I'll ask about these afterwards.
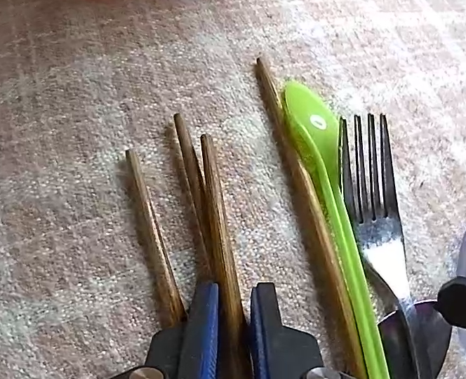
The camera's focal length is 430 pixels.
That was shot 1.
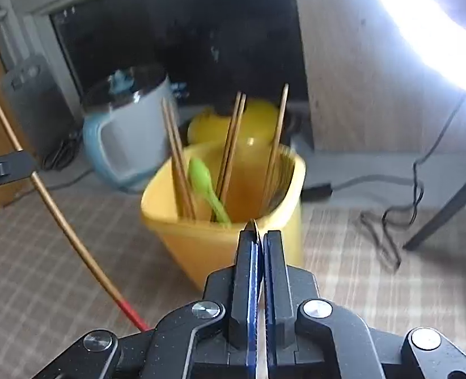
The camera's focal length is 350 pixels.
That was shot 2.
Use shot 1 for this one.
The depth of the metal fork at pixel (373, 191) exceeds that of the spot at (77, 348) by 4.3 cm.
